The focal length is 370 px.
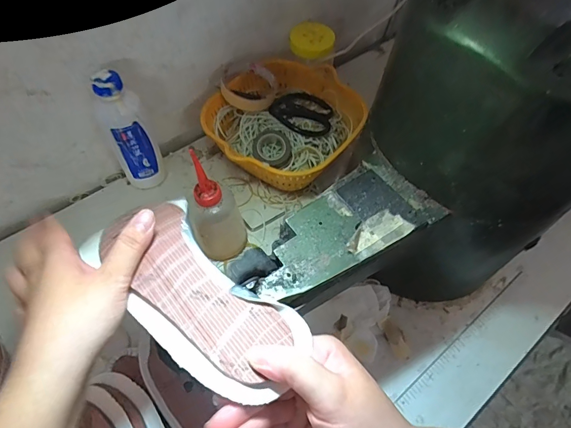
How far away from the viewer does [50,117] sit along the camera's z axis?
0.430m

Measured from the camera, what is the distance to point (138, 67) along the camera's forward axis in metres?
0.458

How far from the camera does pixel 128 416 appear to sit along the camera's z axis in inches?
14.15

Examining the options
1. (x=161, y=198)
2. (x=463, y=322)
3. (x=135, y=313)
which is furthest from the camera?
(x=161, y=198)

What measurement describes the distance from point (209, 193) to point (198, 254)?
13.1 cm

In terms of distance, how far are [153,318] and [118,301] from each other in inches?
1.08

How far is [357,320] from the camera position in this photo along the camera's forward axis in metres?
0.447

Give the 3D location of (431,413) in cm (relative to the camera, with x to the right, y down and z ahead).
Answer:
(15.8, 21.7, 40.5)

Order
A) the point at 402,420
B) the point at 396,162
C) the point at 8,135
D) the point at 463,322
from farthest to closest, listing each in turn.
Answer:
the point at 463,322 > the point at 8,135 > the point at 396,162 > the point at 402,420

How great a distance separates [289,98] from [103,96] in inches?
10.35

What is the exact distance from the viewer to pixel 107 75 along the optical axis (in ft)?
1.350

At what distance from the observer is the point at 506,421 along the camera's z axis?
1.062 meters

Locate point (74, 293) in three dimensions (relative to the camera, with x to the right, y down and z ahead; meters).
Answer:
(-0.137, 0.052, 0.242)

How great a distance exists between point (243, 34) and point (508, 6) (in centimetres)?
37.8

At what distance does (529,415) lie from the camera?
1.054 meters

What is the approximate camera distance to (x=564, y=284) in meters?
0.493

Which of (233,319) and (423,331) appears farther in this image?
(423,331)

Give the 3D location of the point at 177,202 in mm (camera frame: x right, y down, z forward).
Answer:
(-99, -10, 342)

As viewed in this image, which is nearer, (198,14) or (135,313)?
(135,313)

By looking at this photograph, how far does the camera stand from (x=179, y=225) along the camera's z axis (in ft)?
0.999

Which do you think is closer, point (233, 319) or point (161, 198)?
point (233, 319)

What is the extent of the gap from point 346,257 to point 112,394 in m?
0.281

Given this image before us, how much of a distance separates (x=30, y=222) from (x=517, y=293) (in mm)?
653
